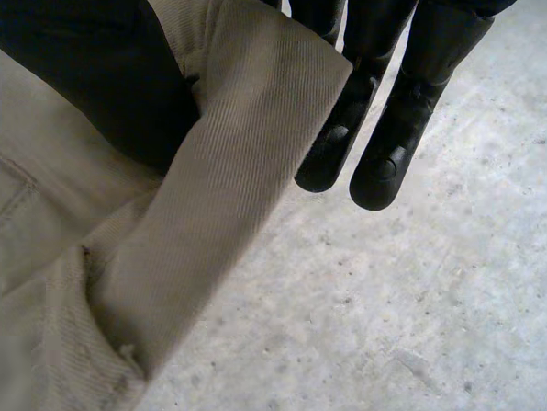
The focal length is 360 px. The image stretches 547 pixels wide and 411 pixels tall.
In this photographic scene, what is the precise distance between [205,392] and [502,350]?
0.402 meters

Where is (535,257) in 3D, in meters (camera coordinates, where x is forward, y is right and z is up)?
(0.568, 0.405, -0.081)

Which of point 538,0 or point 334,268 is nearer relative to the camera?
point 334,268

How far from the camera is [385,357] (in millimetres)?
491

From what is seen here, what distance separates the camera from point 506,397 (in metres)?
0.470

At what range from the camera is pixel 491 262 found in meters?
0.563

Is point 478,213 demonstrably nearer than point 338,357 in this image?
No

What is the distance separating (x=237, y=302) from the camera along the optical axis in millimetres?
525

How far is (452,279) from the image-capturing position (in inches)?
21.59

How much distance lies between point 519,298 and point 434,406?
0.683ft

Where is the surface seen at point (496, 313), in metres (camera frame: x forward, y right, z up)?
(0.523, 0.317, -0.154)

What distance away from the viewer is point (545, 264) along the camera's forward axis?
1.847 feet

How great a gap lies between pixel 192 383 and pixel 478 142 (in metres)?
0.639

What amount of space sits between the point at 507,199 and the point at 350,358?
15.21 inches

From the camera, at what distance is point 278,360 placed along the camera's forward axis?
1.593ft

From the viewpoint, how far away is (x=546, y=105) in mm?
729

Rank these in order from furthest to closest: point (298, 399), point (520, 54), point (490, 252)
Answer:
point (520, 54)
point (490, 252)
point (298, 399)

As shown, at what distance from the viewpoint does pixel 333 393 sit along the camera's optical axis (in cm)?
46.7

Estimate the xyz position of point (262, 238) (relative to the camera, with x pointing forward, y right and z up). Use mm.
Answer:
(578, -17, -52)

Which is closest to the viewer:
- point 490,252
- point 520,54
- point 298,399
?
point 298,399

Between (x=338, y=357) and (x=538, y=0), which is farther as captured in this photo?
(x=538, y=0)

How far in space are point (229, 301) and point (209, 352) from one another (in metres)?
0.074

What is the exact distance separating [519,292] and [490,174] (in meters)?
0.214
